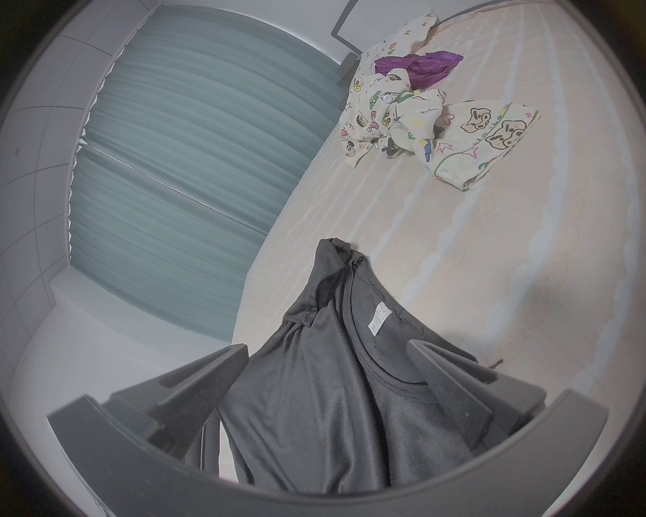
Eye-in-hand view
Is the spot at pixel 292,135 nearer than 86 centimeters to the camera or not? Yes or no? no
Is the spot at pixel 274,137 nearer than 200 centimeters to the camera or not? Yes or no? yes
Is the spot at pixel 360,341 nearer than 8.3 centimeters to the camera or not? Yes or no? no
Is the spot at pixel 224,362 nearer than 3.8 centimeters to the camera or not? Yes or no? no
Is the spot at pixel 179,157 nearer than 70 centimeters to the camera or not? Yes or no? no
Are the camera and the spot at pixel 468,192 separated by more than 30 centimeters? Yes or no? no
